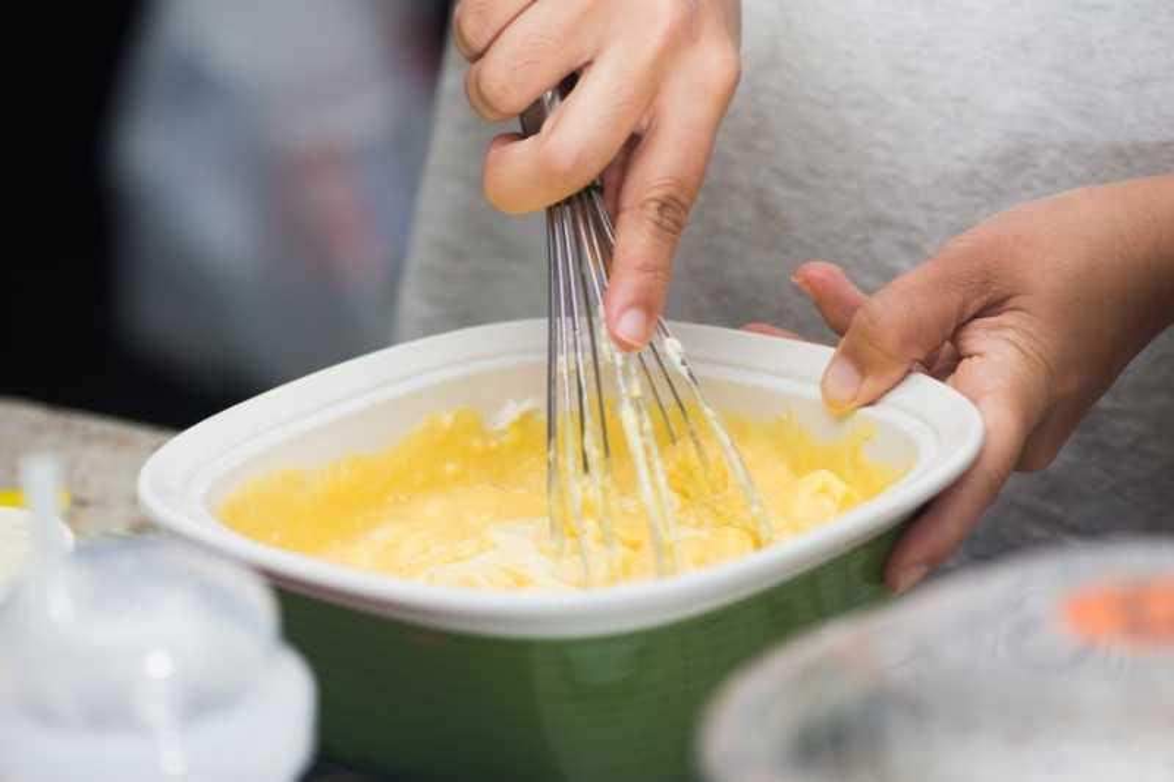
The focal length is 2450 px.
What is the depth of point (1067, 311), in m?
0.84
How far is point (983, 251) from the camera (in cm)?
84.5
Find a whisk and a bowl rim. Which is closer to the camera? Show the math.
Whisk: at (614, 392), depth ≈ 85.8 cm
Bowl rim: at (543, 608), depth ≈ 64.4 cm
Depths: 64.4 < 85.8
Closer: bowl rim
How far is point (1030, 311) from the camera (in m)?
0.84
